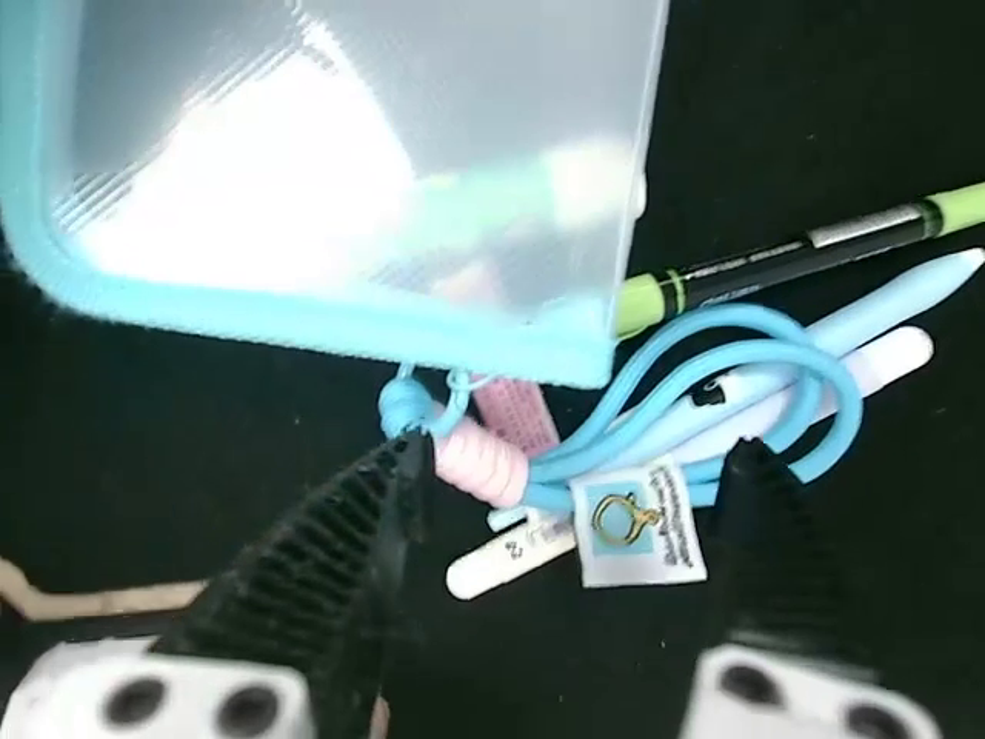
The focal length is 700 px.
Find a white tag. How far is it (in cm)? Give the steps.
Pixel: (641, 504)
Opposite edges: (578, 543), (692, 516)
Size in pixels = √((692 - 578)² + (543 - 516)²) = 117 px
Real size ≈ 3.0 cm
Depth = focal length × real size / size in pixels = 700 × 3.0 / 117 = 17.9 cm
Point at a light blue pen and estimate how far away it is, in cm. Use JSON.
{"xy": [928, 284], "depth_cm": 18.0}
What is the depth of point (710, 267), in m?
0.17
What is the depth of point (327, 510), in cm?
10.7
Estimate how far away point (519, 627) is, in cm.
21.0
